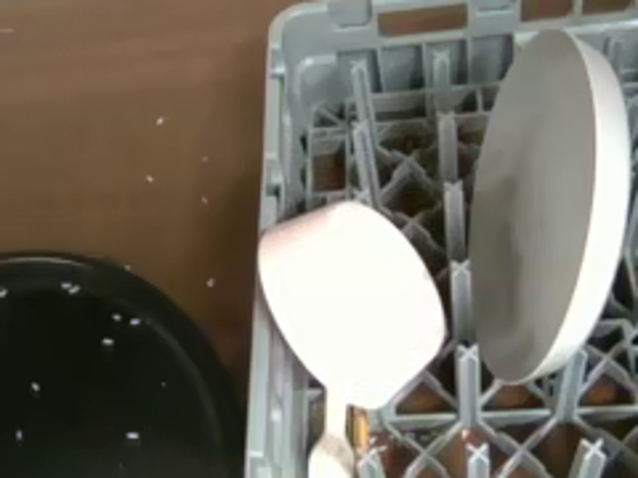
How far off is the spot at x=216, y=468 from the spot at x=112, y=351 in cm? 11.5
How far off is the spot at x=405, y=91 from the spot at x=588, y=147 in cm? 27.6
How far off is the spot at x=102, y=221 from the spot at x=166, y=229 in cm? 5.3
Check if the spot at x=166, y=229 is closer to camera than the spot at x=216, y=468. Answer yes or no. no
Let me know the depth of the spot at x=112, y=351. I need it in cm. 57.6
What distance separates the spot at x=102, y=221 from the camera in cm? 65.0
